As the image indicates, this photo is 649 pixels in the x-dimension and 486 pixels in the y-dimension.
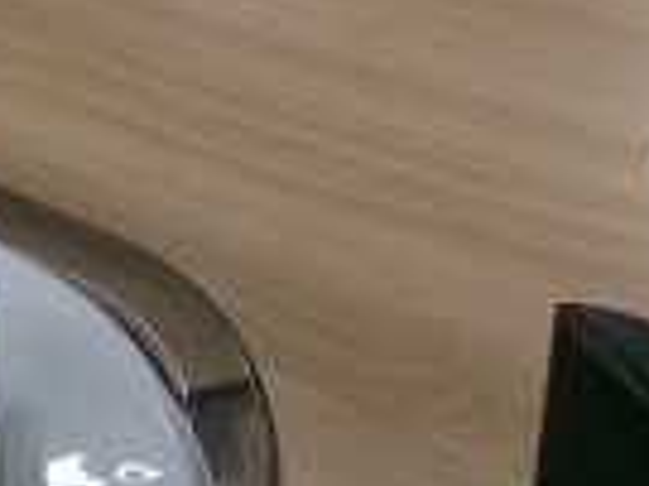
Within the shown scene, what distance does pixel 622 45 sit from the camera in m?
0.341

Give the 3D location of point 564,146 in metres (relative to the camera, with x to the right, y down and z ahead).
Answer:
(0.067, -0.027, 0.315)

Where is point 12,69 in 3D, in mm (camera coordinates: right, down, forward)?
(-102, -56, 335)

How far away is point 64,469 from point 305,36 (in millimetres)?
266

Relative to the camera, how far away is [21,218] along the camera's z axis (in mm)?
125

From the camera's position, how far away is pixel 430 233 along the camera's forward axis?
295 millimetres

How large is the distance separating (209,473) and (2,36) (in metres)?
0.282

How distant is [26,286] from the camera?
11.0cm

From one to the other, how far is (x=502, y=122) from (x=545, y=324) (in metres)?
0.071

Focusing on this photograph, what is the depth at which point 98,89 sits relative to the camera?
330mm

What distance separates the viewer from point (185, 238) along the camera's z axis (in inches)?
11.56

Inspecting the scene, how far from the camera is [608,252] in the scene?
0.292 metres

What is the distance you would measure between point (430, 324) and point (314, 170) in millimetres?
61

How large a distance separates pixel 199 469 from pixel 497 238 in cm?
20.9

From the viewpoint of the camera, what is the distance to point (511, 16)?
349mm

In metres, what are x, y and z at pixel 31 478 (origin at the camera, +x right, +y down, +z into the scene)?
(-0.027, 0.022, 0.092)

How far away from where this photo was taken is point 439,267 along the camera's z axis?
0.946 feet

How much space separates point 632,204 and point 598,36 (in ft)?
0.220
